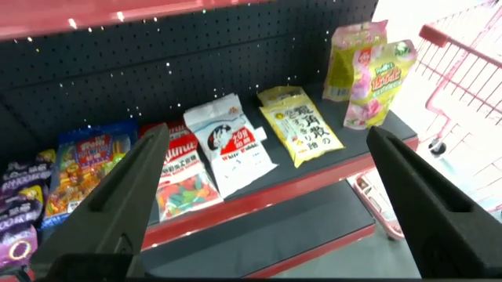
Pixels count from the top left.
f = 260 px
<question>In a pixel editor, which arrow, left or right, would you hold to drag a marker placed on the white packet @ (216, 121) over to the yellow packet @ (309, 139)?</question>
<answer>right</answer>
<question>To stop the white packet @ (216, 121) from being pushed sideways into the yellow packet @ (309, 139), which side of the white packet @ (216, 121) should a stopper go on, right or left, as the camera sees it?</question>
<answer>right</answer>
